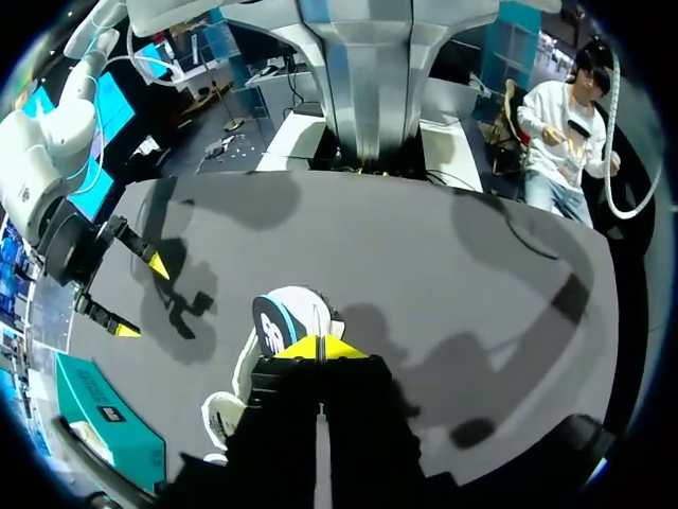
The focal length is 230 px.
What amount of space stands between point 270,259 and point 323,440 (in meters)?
0.29

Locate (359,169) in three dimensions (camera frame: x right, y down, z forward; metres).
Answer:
(0.101, -0.302, 0.758)

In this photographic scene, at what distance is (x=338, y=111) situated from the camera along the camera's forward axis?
0.62m

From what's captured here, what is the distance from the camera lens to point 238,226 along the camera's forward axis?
0.39 metres

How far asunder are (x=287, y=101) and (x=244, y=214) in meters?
0.88

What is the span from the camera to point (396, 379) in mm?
256

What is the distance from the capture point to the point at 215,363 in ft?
0.95

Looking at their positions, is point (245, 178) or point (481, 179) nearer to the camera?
point (245, 178)

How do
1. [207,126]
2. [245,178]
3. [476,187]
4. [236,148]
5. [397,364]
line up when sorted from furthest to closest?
[207,126] → [236,148] → [476,187] → [245,178] → [397,364]

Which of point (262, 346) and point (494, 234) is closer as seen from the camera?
point (262, 346)

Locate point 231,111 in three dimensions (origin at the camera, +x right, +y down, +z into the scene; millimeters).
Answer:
(-1214, -1724, 2127)

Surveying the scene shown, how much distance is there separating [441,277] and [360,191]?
8.00 inches

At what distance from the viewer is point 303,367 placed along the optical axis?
0.08 meters

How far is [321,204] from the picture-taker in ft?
1.28

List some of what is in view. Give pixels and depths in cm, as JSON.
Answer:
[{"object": "sneaker", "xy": [278, 323], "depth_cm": 18.8}]

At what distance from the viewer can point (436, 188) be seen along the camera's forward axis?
37.5 cm

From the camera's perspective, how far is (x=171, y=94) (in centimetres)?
162.7

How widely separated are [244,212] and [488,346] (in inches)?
18.96
